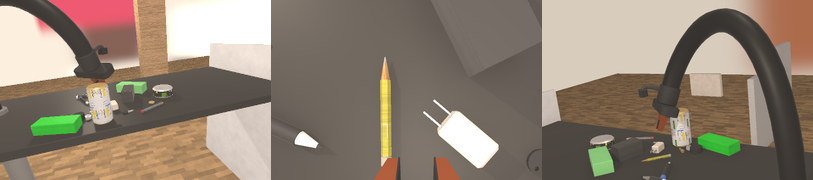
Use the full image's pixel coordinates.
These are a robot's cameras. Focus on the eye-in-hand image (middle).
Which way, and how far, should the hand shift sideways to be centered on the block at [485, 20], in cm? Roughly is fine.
Right: 4 cm
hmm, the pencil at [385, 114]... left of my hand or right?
Left
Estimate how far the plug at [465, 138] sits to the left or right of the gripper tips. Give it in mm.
Right: 38 mm
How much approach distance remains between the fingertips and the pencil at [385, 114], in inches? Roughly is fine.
Around 3 in
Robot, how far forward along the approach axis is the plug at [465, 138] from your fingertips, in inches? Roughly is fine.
Around 2 in
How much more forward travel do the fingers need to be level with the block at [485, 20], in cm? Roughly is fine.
Around 7 cm
